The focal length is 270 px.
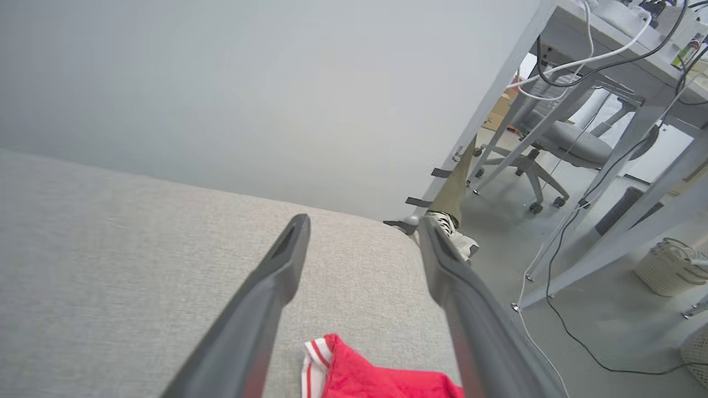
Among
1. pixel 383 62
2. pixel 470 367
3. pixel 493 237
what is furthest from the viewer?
pixel 493 237

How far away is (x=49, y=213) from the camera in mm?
261

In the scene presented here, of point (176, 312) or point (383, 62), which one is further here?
point (383, 62)

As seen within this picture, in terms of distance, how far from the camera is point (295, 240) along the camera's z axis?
9.4cm

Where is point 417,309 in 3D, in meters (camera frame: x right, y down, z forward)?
(0.079, 0.137, 0.332)

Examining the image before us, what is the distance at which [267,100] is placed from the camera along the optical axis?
487 mm

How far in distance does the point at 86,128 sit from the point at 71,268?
428mm

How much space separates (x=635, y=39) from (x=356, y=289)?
67.7cm

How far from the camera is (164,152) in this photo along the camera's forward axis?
0.539 metres

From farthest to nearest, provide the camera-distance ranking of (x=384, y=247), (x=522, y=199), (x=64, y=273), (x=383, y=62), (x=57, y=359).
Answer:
(x=522, y=199), (x=383, y=62), (x=384, y=247), (x=64, y=273), (x=57, y=359)

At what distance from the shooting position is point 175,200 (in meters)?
0.340

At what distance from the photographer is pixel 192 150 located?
1.769 ft

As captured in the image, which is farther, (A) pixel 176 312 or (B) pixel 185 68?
(B) pixel 185 68

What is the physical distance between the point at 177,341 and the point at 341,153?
1.385 feet

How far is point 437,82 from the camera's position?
18.97 inches

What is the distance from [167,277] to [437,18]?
0.499 metres

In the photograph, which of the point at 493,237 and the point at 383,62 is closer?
the point at 383,62

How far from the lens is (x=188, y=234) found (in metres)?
0.302

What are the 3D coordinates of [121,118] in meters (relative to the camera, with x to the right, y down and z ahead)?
(-0.431, -0.149, 0.493)

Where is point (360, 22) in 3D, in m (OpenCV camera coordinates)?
(0.013, -0.273, 0.417)

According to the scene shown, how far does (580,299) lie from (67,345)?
5.121ft

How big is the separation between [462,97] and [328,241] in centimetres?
36.6

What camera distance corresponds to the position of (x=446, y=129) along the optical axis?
0.541 m
